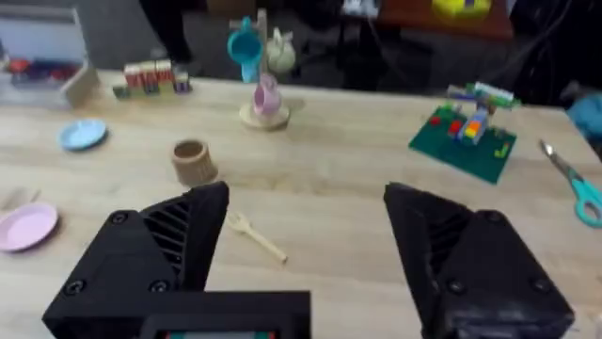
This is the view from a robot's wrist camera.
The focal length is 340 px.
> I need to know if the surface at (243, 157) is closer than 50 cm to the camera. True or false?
false
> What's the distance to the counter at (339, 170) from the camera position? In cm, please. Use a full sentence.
The camera is separated from the counter at (339, 170) by 59.8 cm.
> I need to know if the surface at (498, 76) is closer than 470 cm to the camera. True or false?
true
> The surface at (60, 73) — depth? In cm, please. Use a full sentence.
In camera coordinates, the surface at (60, 73) has a depth of 70.6 cm.
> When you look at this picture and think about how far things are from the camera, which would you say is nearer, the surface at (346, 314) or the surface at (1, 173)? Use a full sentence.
Weighing the surface at (346, 314) against the surface at (1, 173) for camera distance, the nearer is the surface at (346, 314).
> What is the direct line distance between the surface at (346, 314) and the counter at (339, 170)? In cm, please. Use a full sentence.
Going straight from the surface at (346, 314) to the counter at (339, 170) covers 24.5 cm.
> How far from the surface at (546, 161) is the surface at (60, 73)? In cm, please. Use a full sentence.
From the surface at (60, 73) to the surface at (546, 161) it is 96.4 cm.
